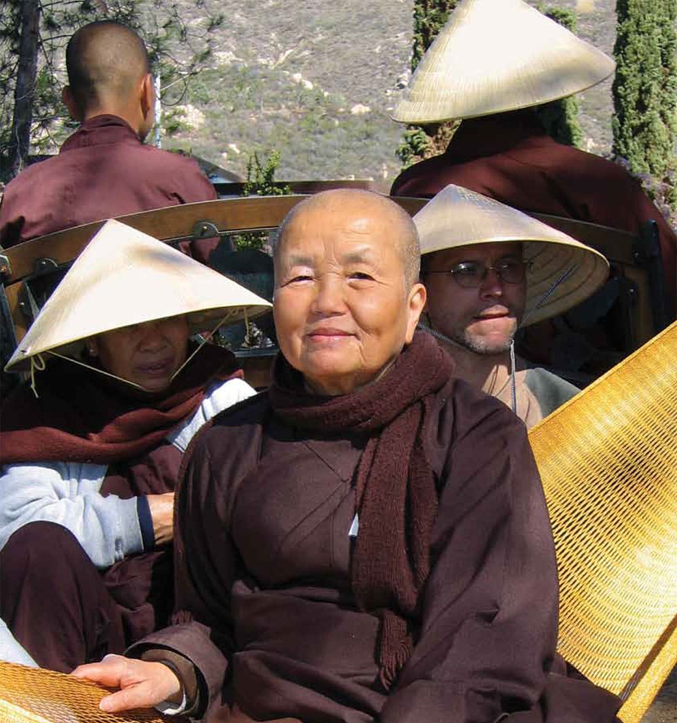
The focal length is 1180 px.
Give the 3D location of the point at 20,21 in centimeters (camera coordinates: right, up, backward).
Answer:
(-260, 278, -965)

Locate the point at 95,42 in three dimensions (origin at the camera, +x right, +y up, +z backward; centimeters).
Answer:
(-82, 108, -399)

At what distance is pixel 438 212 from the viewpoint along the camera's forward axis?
2.70 metres

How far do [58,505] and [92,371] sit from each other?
0.38m

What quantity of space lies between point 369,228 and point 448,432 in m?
0.36

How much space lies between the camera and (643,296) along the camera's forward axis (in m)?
3.27

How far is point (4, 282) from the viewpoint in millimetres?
3201

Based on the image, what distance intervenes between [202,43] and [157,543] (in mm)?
35619

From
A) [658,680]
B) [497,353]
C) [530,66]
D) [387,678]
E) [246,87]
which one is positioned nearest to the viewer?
[387,678]

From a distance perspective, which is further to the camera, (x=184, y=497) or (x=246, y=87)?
(x=246, y=87)

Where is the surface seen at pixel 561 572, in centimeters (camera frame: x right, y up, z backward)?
(44, -41, -231)

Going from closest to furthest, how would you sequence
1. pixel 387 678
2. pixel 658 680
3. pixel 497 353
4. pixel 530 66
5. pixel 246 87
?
pixel 387 678
pixel 658 680
pixel 497 353
pixel 530 66
pixel 246 87

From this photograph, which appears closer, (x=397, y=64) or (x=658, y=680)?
(x=658, y=680)

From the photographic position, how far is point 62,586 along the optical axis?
228cm

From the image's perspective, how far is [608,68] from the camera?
11.3 feet

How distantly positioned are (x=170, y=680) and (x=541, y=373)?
126 cm

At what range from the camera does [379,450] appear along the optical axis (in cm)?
189

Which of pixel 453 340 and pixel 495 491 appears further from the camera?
pixel 453 340

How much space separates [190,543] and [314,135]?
32562mm

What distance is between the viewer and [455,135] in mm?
3623

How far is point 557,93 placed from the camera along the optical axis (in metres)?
3.35

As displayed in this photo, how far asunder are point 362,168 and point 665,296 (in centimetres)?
2768

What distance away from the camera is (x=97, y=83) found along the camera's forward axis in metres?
3.91
